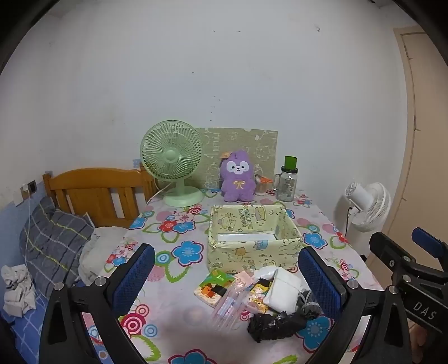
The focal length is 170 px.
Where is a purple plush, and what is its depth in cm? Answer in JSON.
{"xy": [237, 168], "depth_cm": 68.8}
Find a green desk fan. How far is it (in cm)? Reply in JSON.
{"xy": [171, 146], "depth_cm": 51.4}
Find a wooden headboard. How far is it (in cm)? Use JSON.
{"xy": [87, 187], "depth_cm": 75.0}
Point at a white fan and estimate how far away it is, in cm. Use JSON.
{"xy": [371, 201], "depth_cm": 65.5}
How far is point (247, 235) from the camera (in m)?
0.471
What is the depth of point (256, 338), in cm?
20.6
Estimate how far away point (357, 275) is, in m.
0.313
